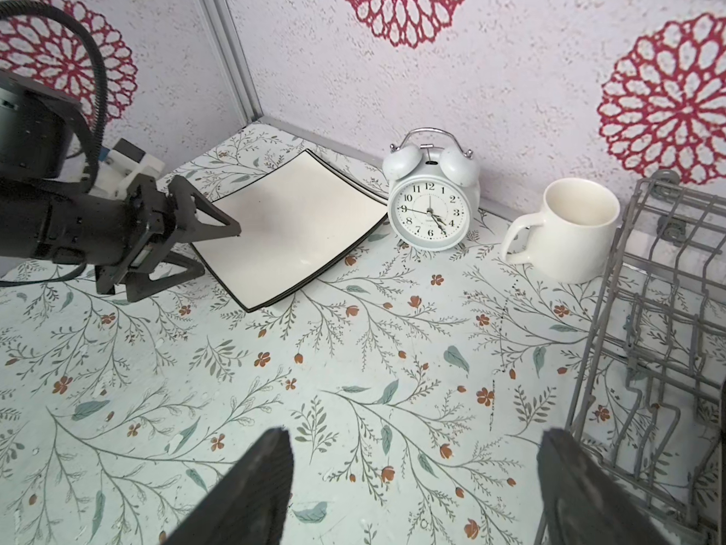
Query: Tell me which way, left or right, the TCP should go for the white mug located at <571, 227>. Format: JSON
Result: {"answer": "right"}
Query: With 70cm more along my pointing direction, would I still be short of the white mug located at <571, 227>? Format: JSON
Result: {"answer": false}
